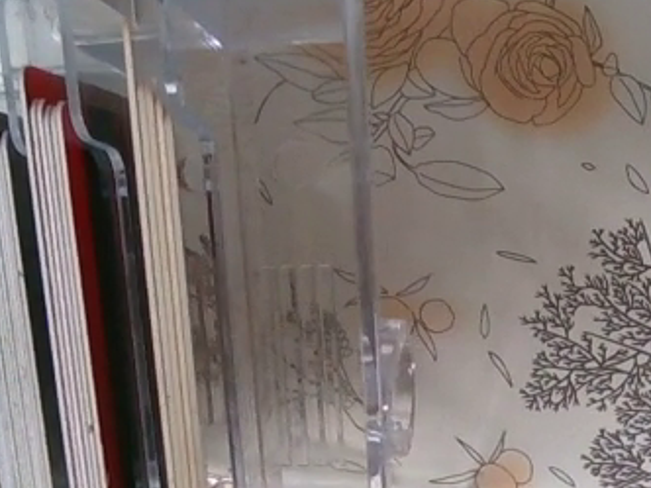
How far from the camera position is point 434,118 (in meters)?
0.178

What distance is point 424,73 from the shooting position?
0.178 meters

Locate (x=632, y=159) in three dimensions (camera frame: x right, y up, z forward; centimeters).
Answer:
(6.9, 1.9, 16.7)

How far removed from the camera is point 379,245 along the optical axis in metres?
0.183

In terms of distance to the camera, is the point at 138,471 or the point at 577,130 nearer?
the point at 138,471

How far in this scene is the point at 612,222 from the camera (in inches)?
6.66

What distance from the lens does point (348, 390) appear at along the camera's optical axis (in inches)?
7.22

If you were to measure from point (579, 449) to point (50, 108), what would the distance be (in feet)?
0.439

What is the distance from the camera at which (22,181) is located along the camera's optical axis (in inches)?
5.64

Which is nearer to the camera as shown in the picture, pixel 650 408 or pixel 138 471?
pixel 138 471

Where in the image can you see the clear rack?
(275,142)

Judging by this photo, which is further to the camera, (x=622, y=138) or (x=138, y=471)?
(x=622, y=138)

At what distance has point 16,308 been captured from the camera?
143 mm

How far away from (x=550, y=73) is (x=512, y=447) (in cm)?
8.8

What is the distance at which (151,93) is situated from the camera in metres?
0.115

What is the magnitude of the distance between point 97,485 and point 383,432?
0.073 metres

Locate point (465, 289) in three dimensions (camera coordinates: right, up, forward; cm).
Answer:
(3.3, -1.1, 17.9)

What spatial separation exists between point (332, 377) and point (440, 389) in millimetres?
26
